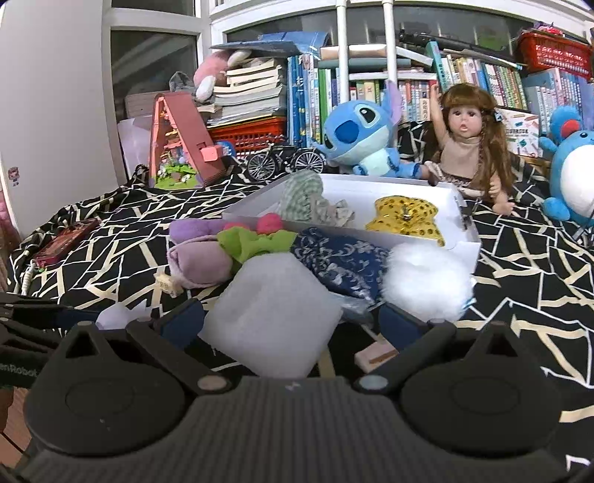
From the white box @ (371, 190), how far is the red flat case @ (63, 242)? Use millimeters.
569

100 mm: is the yellow sequinned bow @ (404, 219) farther than that from the camera?
yes

Say the depth of the small pink card @ (375, 357). Use millimeters.
158

Range to the red flat case @ (63, 242)? Use millimeters.
377

distance from camera to the white box @ (371, 190)? Use millimeters.
461

Need depth of the checked cloth @ (300, 193) from the camera. Use millimeters.
314

Hey, which is nearer the camera, the spot at pixel (175, 391) or the white fluffy ball @ (427, 286)?
spot at pixel (175, 391)

